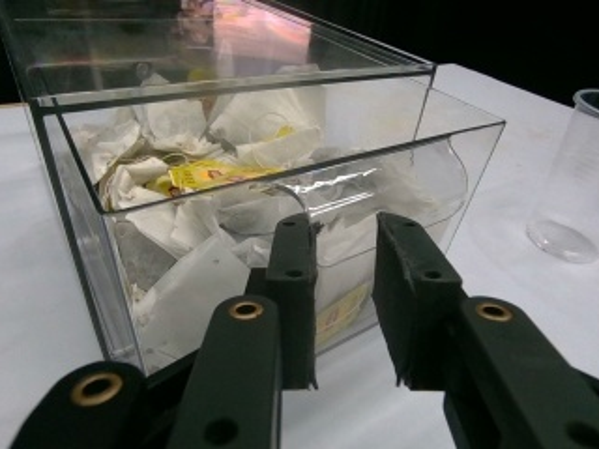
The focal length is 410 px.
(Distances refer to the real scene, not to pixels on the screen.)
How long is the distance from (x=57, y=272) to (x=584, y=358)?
0.27 m

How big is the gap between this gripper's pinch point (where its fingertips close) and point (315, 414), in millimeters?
85

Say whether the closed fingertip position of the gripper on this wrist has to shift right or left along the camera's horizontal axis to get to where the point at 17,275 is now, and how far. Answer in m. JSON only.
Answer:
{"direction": "left", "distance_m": 0.152}

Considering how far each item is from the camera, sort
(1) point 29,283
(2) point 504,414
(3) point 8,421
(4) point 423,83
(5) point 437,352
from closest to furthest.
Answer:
1. (2) point 504,414
2. (5) point 437,352
3. (3) point 8,421
4. (4) point 423,83
5. (1) point 29,283

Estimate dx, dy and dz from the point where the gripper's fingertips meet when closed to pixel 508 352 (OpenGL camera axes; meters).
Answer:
(0.019, -0.011, 0.055)

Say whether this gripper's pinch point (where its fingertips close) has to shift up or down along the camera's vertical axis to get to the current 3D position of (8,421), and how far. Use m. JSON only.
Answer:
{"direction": "down", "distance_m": 0.065}

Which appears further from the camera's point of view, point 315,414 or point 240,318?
point 315,414

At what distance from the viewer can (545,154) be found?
0.40 m

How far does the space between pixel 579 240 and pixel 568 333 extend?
7.2 cm

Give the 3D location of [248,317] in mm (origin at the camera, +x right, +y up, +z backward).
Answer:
(-8, -15, -67)

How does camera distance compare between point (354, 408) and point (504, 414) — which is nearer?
point (504, 414)

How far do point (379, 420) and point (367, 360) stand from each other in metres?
0.03

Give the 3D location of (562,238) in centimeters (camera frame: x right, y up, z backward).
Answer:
(16.9, -0.9, -25.7)

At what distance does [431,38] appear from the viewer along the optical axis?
1.41 meters

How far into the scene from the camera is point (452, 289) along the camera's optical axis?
0.238ft

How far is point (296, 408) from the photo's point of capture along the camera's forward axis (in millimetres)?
164

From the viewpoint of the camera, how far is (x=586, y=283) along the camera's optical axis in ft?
0.81

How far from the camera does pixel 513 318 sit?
0.07m

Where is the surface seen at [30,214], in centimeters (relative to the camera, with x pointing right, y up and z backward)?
(-16.0, 0.6, -24.2)

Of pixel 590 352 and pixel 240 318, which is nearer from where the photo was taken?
pixel 240 318

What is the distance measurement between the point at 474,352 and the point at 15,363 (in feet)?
0.60

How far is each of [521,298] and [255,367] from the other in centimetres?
21.9

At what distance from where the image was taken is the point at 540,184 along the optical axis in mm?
347

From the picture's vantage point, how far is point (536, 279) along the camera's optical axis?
244mm

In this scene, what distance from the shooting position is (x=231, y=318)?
66 mm

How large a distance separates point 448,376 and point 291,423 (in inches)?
4.04

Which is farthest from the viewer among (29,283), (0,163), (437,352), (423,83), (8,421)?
(0,163)
